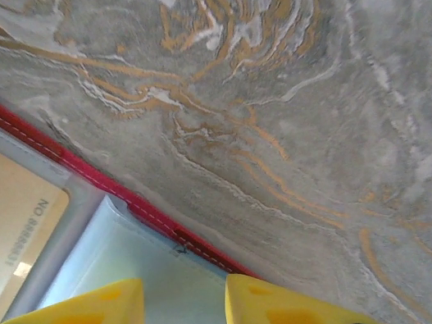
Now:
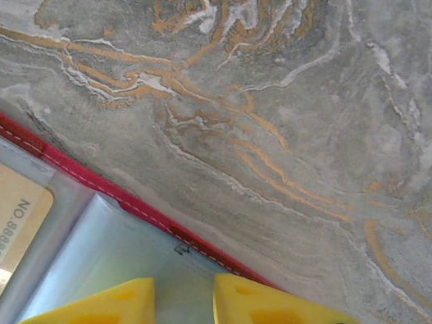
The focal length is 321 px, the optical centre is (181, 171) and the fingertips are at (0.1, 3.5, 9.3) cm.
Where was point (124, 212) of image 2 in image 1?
[130, 213]
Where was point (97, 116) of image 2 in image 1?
[110, 126]
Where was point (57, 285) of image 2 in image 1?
[73, 277]
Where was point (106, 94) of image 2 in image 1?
[118, 106]
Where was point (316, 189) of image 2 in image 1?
[313, 197]
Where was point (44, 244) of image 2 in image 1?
[62, 239]
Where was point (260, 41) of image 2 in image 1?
[263, 58]
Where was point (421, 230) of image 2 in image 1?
[414, 239]
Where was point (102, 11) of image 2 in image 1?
[116, 29]
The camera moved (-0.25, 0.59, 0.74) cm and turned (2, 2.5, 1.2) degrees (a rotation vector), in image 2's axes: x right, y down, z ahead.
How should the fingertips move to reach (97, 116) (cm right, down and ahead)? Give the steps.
Match in image 1: (110, 126)
Lens distortion: small
Without the rotation = (110, 126) rotated by (-2, -2.5, -1.2) degrees = (95, 139)
Disparity in y = 139 - 116 = 23 px
Pixels from centre = 139 - 171 = -32 px
Depth = (focal length * move down - pixels from centre * move ahead) / disparity = (321 * 0.59 - (-32) * 0.74) / 23 = (189.39 - (-23.68)) / 23 = 213.07 / 23 = 9.3 cm
Right of the camera = (x - centre x) * depth / focal length = (97 - 181) * 9.3 / 321 = -2.4 cm
Down from the camera = (y - centre y) * depth / focal length = (116 - 171) * 9.3 / 321 = -1.6 cm
Offset = (right, down, depth) - fingertips = (-2.4, -1.6, 9.3) - (0.1, 3.5, 9.3) = (-2.5, -5.1, 0.0) cm
Between the fingers? no
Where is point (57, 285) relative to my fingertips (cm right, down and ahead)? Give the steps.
Match in image 1: (73, 277)
Lens distortion: small
Without the rotation = (73, 277) rotated by (-2, -2.5, -1.2) degrees = (58, 294)
Disparity in y = 294 - 285 = 9 px, too small to triangulate
Estimated depth: about 9.3 cm
Right of the camera = (x - centre x) * depth / focal length = (57 - 181) * 9.3 / 321 = -3.6 cm
Down from the camera = (y - centre y) * depth / focal length = (285 - 171) * 9.3 / 321 = 3.3 cm
Offset = (right, down, depth) - fingertips = (-3.6, 3.3, 9.3) - (0.1, 3.5, 9.3) = (-3.7, -0.2, 0.0) cm
Between the fingers? maybe
